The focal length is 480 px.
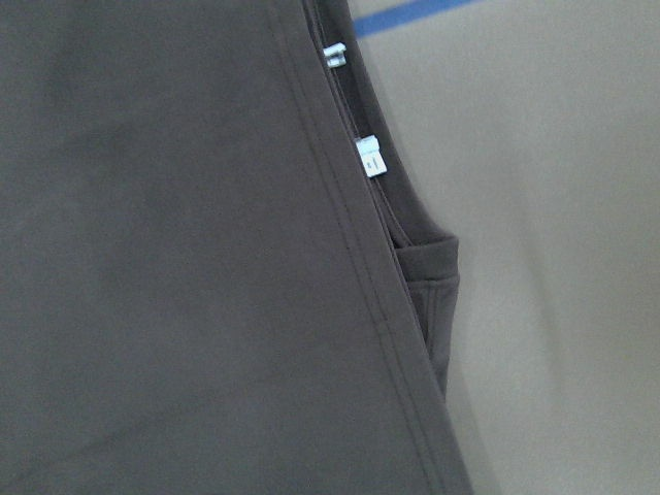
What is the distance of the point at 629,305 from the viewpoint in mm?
229

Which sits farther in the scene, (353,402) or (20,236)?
(20,236)

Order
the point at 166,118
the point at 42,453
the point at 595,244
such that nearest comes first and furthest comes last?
the point at 595,244 → the point at 166,118 → the point at 42,453

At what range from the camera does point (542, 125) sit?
23.0 centimetres

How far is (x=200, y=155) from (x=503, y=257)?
0.16 meters

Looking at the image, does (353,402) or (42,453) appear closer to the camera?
(353,402)

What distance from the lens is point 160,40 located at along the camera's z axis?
25.1 cm

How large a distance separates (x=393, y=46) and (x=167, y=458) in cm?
24.9

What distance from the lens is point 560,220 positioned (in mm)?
231

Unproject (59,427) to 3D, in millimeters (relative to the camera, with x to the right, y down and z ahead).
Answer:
(-155, 103, 271)

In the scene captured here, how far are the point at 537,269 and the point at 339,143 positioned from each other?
0.12 metres

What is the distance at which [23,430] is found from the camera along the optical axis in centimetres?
27.4

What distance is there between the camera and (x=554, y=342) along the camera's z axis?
0.23 metres

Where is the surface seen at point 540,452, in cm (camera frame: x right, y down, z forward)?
(10.4, 10.3, 23.7)

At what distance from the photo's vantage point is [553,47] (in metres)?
0.23

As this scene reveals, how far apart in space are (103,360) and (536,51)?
0.28 m

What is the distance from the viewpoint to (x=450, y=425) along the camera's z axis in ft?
0.79

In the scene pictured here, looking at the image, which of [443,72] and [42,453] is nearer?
[443,72]

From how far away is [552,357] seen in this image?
235mm

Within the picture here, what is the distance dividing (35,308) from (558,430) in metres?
0.29

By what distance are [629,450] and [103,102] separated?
12.72 inches

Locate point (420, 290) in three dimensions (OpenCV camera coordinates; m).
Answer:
(0.044, 0.022, 0.237)

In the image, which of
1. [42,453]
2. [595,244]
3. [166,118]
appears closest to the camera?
[595,244]
